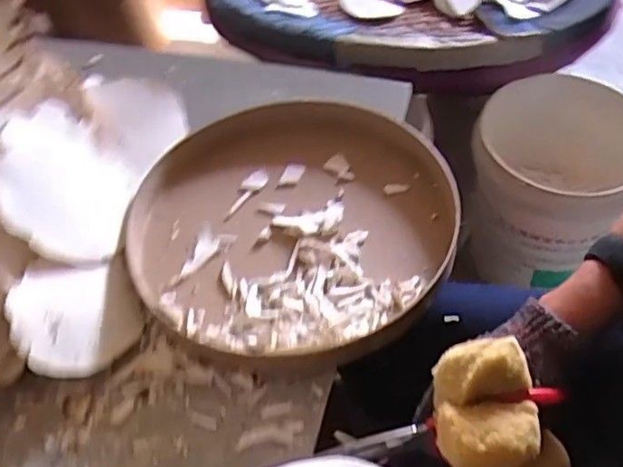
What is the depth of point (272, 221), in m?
0.55
